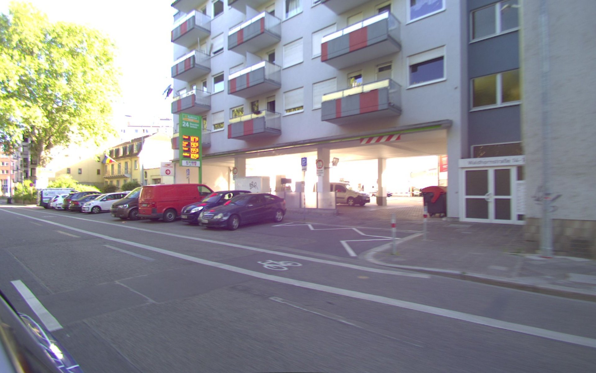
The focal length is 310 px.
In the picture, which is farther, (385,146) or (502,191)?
(385,146)

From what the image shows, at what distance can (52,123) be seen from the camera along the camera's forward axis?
44.9 metres

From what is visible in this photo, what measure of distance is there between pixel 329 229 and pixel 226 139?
1342 centimetres

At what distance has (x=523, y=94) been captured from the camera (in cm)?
687

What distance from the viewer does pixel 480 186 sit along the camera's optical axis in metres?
11.8

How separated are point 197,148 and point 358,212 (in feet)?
36.2

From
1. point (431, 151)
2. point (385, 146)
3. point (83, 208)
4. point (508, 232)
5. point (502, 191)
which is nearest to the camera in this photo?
point (508, 232)

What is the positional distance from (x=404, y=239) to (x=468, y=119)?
7191mm

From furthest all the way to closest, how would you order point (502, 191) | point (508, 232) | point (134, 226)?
point (134, 226) → point (502, 191) → point (508, 232)

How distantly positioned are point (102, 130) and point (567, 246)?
5305 cm

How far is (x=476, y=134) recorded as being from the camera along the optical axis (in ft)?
42.6

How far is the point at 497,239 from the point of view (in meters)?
8.31

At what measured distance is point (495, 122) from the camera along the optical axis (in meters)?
12.5

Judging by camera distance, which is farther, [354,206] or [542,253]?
[354,206]

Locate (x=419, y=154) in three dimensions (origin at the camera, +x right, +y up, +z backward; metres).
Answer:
(8.88, 2.10, -21.79)

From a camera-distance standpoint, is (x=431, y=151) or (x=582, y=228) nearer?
(x=582, y=228)

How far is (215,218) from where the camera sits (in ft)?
39.8

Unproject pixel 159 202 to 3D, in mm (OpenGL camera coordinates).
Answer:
(-6676, -845, -15410)

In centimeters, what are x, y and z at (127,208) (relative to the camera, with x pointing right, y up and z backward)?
(-909, -123, -1696)

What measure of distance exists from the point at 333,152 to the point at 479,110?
899 centimetres

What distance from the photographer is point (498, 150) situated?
12517 mm

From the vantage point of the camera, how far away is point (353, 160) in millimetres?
25195

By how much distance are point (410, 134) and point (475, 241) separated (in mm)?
6895
